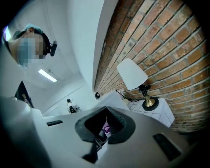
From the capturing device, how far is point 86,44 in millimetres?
499

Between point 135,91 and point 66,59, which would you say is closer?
point 135,91

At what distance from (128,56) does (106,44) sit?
28.0 cm

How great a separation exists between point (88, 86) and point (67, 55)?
2005mm

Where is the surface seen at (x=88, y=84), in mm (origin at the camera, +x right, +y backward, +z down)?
(-945, -2527, 112)

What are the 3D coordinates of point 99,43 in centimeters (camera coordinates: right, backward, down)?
(-6.1, -39.7, -36.8)

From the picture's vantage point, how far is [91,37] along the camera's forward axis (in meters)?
0.347

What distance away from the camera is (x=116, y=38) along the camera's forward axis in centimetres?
33.3

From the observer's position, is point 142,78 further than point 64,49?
No

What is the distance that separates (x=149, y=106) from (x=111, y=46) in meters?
0.603

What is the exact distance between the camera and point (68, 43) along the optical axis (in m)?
1.214

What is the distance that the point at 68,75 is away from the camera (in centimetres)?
273.1

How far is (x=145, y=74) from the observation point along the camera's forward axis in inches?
9.65

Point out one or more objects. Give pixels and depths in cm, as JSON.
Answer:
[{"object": "lamp", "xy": [133, 73], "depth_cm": 25.1}]

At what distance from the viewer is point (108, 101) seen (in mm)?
365

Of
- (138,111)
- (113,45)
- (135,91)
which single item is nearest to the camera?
(138,111)

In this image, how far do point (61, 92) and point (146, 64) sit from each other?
166.41 inches

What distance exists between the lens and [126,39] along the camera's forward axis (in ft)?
0.919
